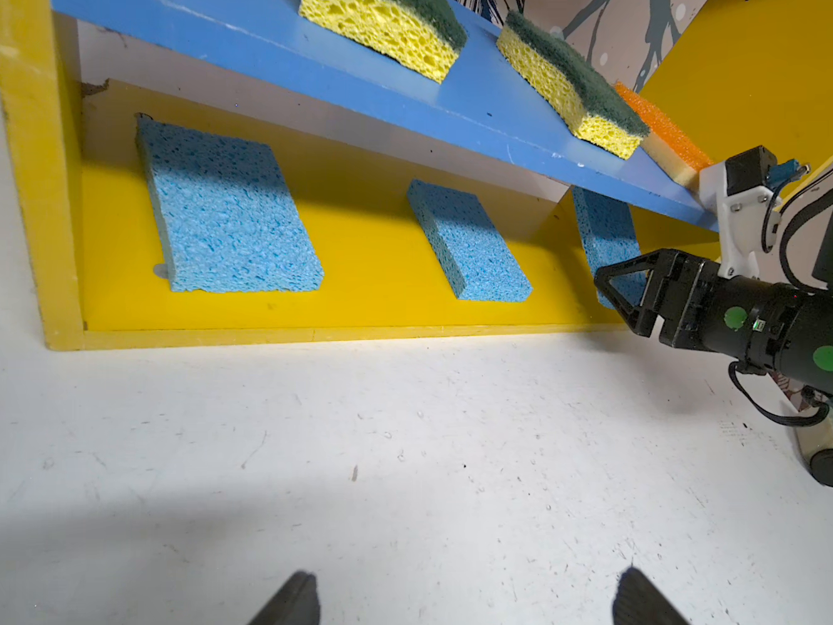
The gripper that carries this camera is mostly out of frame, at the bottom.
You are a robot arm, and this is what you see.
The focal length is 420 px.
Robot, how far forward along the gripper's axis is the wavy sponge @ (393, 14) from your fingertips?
About 13.6 centimeters.
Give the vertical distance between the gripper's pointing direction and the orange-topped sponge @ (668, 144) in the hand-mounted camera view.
Up by 7.0 centimeters.
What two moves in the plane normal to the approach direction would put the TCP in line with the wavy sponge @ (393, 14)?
Left by 2.4 centimeters, up by 12.1 centimeters.
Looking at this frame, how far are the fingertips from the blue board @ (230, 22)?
About 15.8 centimeters.
